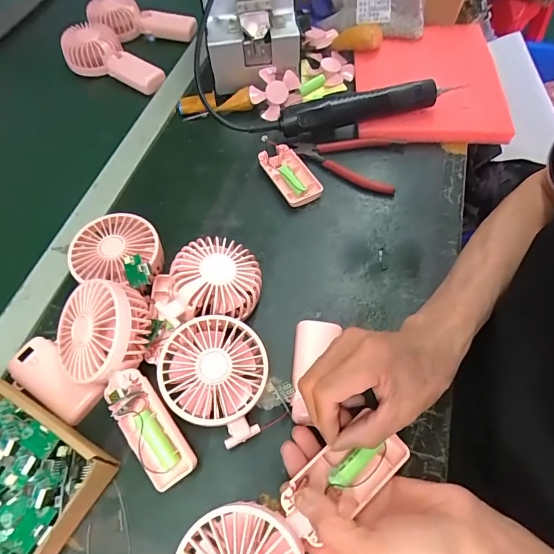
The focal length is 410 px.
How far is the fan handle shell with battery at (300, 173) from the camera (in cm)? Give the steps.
Edges: (275, 146), (315, 200)
True size ≈ 8.1 cm
Apparent size = √((315 − 275)² + (200 − 146)²) = 67 px
Depth = focal length × true size ÷ apparent size = 410 × 8.1 ÷ 67 = 49.6 cm
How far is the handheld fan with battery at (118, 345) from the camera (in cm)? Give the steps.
Edges: (93, 279), (159, 492)
True size ≈ 18.9 cm
Apparent size = √((159 − 93)² + (492 − 279)²) = 223 px
Depth = focal length × true size ÷ apparent size = 410 × 18.9 ÷ 223 = 34.7 cm
